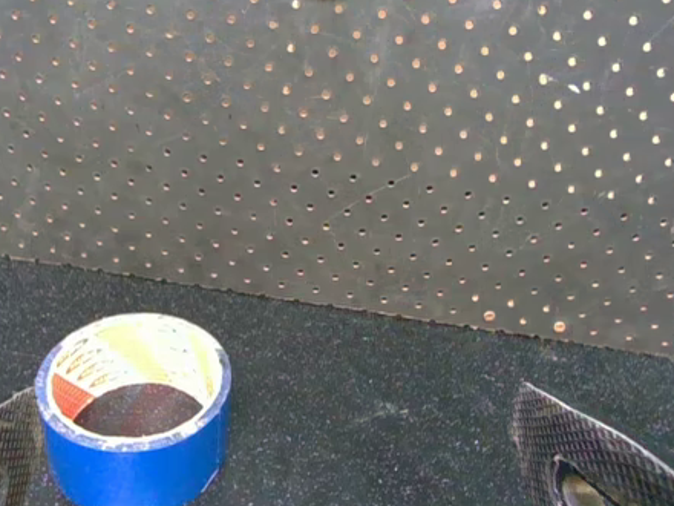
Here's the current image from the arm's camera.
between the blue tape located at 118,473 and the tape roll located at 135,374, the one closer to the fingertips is the blue tape.
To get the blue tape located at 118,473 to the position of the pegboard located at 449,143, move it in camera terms 17.7cm right, 16.0cm up and 10.8cm forward.
